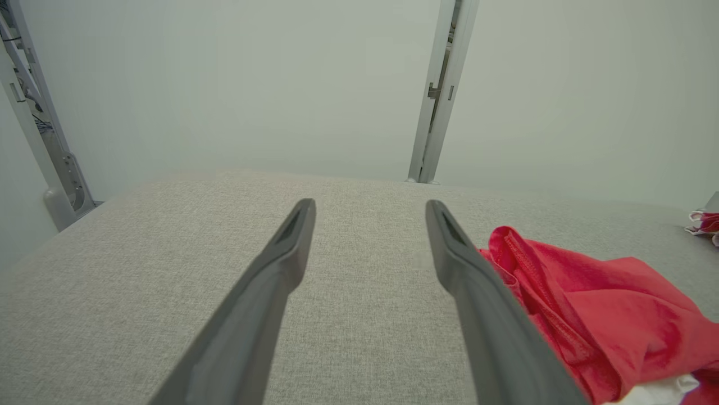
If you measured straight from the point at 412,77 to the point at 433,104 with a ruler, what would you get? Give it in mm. 89 mm.
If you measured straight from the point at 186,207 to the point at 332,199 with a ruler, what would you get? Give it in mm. 189 mm.
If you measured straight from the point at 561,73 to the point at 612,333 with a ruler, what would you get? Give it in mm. 701 mm.
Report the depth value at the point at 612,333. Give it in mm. 173 mm.
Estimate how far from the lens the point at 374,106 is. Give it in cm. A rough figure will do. 70 cm.
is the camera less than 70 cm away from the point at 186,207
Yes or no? Yes.
